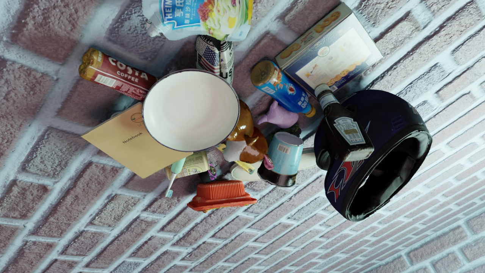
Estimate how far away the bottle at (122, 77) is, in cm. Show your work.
Opposite edges: (81, 60), (148, 91)
True size ≈ 14.2 cm
Size in the image = sqrt((148 - 81)^2 + (91 - 60)^2) = 74 px
Focal length ≈ 350 px
Distance = focal length * true size / size in the image = 350 * 14.2 / 74 = 67.2 cm
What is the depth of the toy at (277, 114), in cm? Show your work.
Opposite edges: (269, 107), (296, 123)
True size ≈ 7.9 cm
Size in the image = sqrt((296 - 269)^2 + (123 - 107)^2) = 31 px
Distance = focal length * true size / size in the image = 350 * 7.9 / 31 = 89.2 cm
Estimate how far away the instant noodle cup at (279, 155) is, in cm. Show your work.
Opposite edges: (295, 135), (271, 184)
True size ≈ 14.3 cm
Size in the image = sqrt((295 - 271)^2 + (184 - 135)^2) = 55 px
Distance = focal length * true size / size in the image = 350 * 14.3 / 55 = 91.0 cm
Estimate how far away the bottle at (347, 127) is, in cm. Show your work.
Opposite edges: (319, 85), (360, 160)
True size ≈ 18.7 cm
Size in the image = sqrt((360 - 319)^2 + (160 - 85)^2) = 85 px
Distance = focal length * true size / size in the image = 350 * 18.7 / 85 = 77.0 cm
